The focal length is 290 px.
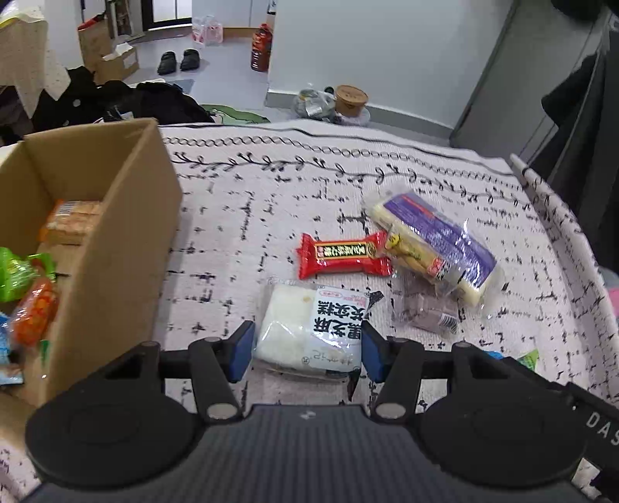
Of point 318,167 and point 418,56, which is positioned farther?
point 418,56

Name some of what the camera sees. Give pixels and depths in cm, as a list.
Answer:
- red bar [346, 255]: 19.8 cm
- box [116, 216]: 11.6 cm
- small grey pack [426, 313]: 17.6 cm
- white pack [313, 328]: 13.3 cm

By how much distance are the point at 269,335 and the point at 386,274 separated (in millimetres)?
105

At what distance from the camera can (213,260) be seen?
201 mm

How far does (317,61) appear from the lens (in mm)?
953

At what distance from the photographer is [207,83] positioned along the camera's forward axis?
46.24 inches

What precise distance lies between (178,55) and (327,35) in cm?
116.5

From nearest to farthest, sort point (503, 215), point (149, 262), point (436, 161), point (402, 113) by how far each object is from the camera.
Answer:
point (149, 262) < point (503, 215) < point (436, 161) < point (402, 113)

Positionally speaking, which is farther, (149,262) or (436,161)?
(436,161)

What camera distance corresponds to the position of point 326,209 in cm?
23.5

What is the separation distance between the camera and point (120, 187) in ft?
0.39

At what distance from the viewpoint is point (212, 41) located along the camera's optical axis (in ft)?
4.95

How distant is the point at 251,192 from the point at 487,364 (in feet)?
0.70

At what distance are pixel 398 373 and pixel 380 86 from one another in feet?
4.08

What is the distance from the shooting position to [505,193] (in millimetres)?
273

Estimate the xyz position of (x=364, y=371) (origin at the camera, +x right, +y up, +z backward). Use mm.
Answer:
(35, -70, -165)

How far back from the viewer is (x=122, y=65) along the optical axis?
108.9 centimetres

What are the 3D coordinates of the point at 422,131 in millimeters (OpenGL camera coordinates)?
(539, 588, -1167)
